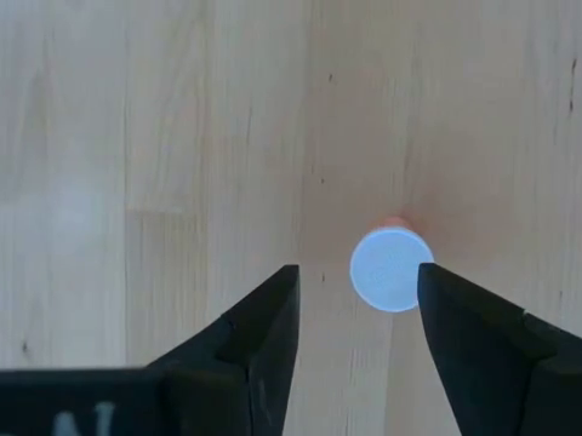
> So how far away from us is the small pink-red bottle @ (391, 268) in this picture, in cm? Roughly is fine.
12 cm
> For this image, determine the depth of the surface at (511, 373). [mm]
60 mm
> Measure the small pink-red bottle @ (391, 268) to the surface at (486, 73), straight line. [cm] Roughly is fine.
10 cm
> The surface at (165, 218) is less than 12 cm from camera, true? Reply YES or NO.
NO
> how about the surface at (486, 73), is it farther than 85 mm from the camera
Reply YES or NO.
YES
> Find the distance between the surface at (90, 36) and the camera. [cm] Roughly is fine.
21 cm
